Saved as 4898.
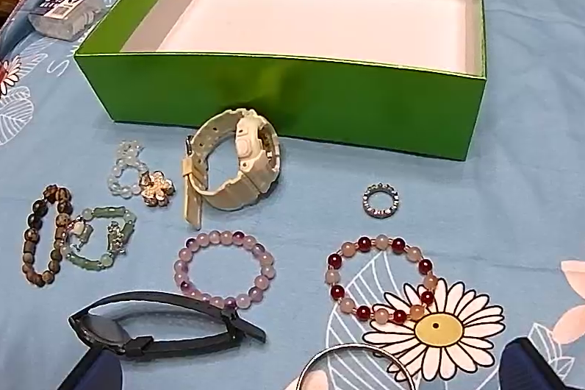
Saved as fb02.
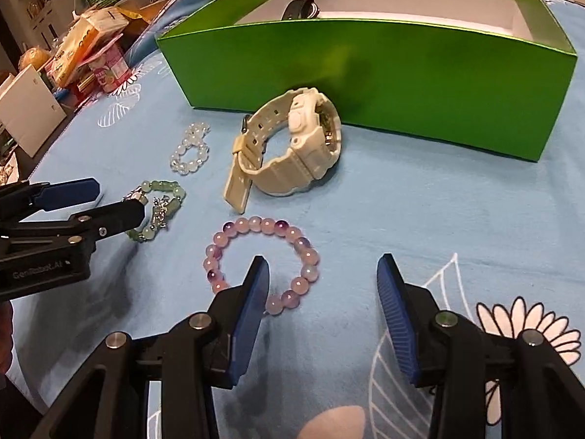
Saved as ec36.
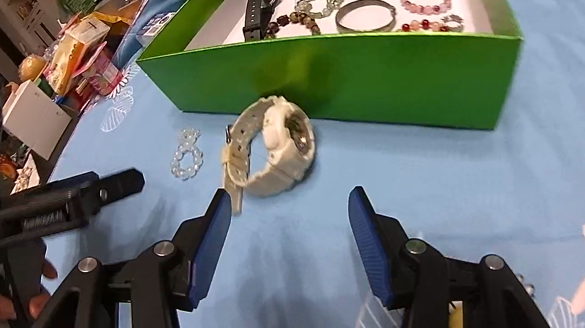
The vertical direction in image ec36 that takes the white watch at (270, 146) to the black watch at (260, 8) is up.
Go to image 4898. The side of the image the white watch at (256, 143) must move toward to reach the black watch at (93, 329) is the left.
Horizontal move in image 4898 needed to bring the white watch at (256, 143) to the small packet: left.
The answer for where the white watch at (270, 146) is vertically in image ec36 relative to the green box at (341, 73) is down.
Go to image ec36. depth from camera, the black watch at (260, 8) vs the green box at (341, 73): farther
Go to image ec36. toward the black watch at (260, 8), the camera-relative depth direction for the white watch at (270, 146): farther
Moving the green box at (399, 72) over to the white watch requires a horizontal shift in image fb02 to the left.
